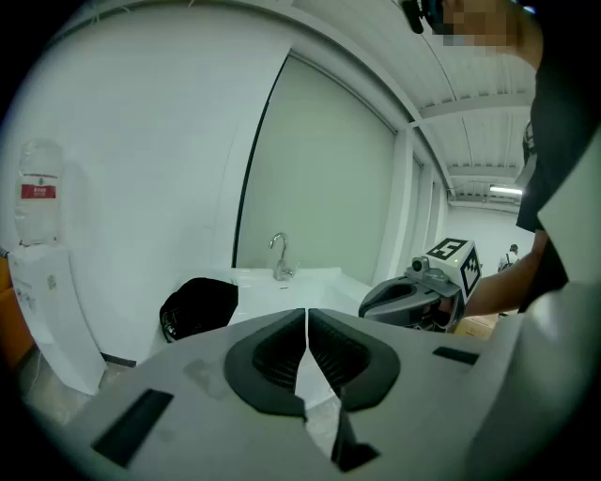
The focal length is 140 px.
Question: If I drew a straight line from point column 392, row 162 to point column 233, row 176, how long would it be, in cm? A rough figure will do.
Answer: 183

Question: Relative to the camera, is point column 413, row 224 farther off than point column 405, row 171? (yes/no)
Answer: Yes

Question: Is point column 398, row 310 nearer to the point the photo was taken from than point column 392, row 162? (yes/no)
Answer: Yes

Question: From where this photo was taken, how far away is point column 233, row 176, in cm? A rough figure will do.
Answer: 59

